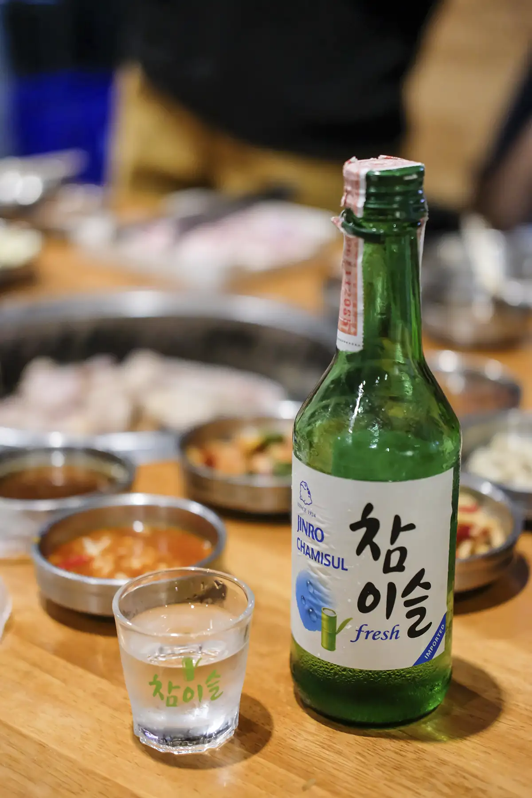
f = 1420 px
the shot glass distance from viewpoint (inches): 20.4
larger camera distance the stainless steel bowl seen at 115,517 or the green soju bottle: stainless steel bowl
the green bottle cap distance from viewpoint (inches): 19.2
